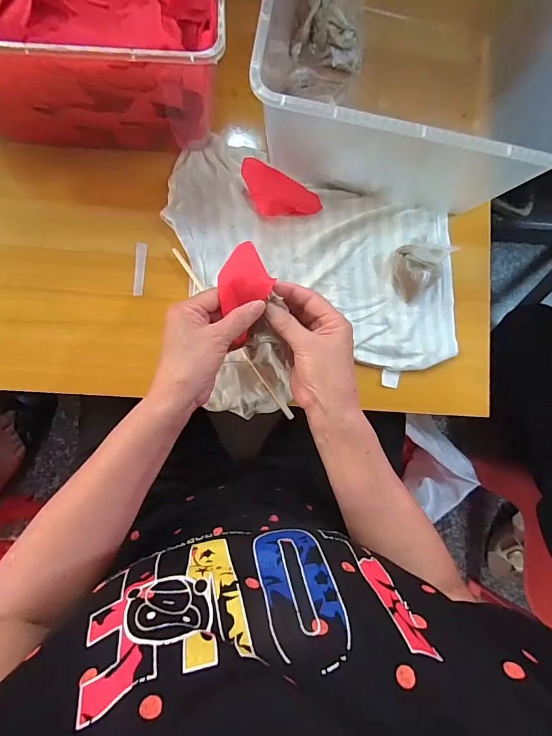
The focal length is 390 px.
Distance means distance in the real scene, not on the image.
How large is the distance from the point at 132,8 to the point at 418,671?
1.814 ft

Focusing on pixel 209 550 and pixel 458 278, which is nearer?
pixel 209 550

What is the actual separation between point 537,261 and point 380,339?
2.751ft

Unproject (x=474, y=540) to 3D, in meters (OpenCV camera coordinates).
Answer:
(0.498, 0.432, 0.966)

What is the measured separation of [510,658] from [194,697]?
0.171 meters

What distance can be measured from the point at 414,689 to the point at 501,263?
1099 mm

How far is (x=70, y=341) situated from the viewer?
41.8 cm

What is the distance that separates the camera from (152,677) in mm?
183

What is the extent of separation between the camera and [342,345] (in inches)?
13.68

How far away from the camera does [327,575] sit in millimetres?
255

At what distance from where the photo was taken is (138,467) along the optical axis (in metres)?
0.322

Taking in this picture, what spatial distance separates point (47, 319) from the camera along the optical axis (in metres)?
0.417

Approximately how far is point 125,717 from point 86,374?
0.318m

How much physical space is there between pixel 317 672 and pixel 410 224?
44.6 cm

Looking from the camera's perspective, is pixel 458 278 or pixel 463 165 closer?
pixel 463 165

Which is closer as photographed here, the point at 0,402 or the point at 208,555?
the point at 208,555

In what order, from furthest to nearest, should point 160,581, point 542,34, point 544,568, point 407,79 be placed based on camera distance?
1. point 544,568
2. point 407,79
3. point 542,34
4. point 160,581

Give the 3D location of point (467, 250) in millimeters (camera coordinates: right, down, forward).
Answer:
(240, -148, 485)

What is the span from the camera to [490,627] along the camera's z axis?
0.237 m

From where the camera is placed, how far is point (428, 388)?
1.490 feet

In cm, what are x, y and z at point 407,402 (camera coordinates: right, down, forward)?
(15.4, 4.0, 45.3)

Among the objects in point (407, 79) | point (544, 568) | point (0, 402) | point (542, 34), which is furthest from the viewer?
point (0, 402)

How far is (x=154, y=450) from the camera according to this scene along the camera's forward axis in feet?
1.065
